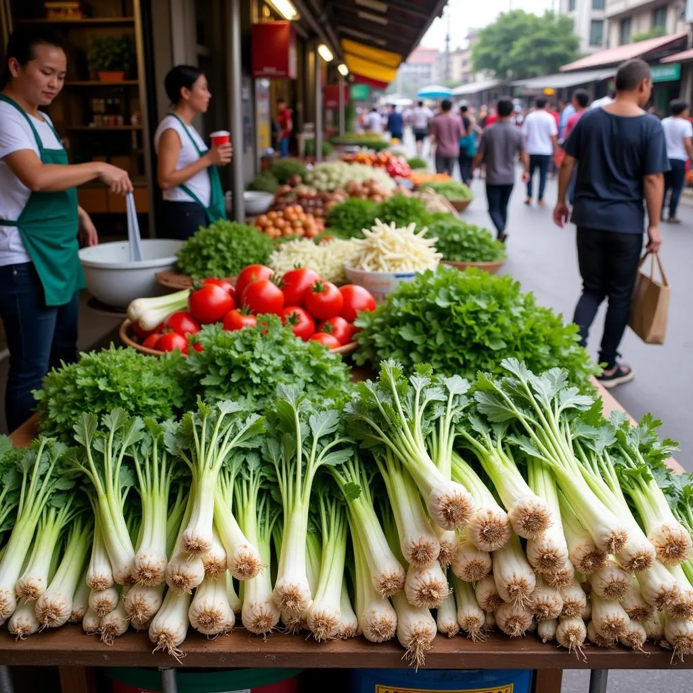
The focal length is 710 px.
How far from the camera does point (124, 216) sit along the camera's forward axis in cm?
949

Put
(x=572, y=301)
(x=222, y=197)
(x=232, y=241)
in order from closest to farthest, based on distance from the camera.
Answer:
1. (x=232, y=241)
2. (x=222, y=197)
3. (x=572, y=301)

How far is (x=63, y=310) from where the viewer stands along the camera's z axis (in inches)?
138

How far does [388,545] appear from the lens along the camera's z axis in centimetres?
148

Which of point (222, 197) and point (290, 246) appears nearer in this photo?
point (290, 246)

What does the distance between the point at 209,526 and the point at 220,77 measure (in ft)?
26.8

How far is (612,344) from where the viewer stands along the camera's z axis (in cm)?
539

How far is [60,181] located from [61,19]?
682 centimetres

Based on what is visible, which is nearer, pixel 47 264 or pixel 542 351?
pixel 542 351

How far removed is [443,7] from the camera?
417 inches

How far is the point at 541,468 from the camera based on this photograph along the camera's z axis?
5.05ft

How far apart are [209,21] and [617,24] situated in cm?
4460

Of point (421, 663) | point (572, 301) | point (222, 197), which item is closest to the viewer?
point (421, 663)

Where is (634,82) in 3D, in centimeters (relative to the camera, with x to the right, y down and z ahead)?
(192, -177, 476)

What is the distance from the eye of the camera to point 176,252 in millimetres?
4027

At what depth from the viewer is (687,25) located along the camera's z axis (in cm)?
3219

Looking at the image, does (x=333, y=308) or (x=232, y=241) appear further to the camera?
(x=232, y=241)

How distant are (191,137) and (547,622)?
383 centimetres

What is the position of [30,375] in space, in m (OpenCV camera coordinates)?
(-1.37, 0.12, 3.10)

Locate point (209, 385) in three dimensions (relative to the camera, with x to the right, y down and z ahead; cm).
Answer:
(-40, 11, 210)

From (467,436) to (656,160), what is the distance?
3.94 m

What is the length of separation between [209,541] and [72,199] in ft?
7.96

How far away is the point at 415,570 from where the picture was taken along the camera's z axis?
1.38m
